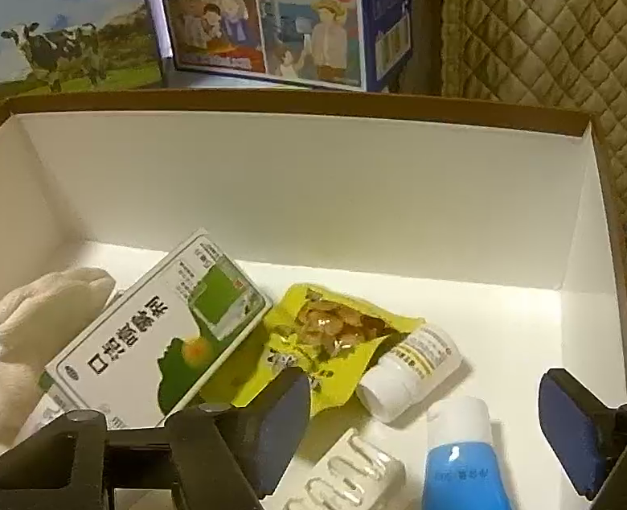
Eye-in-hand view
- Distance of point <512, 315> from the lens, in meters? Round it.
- 0.32 m or so.
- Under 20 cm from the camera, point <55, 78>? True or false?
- False.
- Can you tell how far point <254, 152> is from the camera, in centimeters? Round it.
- It's about 31 cm away.
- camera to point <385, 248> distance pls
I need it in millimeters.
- Somewhere near 335 mm.
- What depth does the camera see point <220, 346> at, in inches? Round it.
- 11 in from the camera.
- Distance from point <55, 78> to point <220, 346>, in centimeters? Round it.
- Approximately 36 cm.
